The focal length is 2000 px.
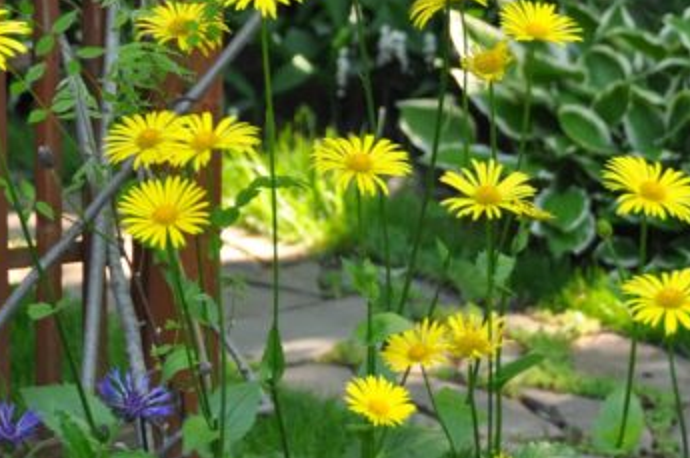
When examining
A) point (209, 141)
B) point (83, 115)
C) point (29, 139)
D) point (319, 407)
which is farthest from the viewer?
point (29, 139)

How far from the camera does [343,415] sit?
167 inches

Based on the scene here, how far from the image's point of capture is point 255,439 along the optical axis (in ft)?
13.4

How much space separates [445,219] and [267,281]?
0.57 m

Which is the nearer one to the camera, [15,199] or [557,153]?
[15,199]

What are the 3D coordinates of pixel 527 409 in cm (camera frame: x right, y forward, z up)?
(42, 458, -41)

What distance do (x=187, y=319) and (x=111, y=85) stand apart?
25.1 inches

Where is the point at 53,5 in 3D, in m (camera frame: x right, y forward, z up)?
(-0.49, 3.34, 0.37)

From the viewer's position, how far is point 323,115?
6.88 metres

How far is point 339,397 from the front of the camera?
452 centimetres

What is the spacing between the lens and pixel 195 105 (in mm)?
3303

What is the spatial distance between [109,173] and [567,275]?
2.42 metres

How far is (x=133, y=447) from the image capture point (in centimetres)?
352

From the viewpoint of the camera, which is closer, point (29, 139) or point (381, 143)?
point (381, 143)

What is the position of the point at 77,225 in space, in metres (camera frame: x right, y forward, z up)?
(-0.40, 3.00, 0.01)

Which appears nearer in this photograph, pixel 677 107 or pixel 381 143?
pixel 381 143

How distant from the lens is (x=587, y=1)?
20.2 ft

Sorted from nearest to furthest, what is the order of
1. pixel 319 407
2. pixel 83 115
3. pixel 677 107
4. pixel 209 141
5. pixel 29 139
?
pixel 209 141, pixel 83 115, pixel 319 407, pixel 677 107, pixel 29 139

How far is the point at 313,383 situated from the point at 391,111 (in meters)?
2.17

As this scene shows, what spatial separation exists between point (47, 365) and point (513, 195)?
1141mm

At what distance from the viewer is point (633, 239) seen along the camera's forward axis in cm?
553

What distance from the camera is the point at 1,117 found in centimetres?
343

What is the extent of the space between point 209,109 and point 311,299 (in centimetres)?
205
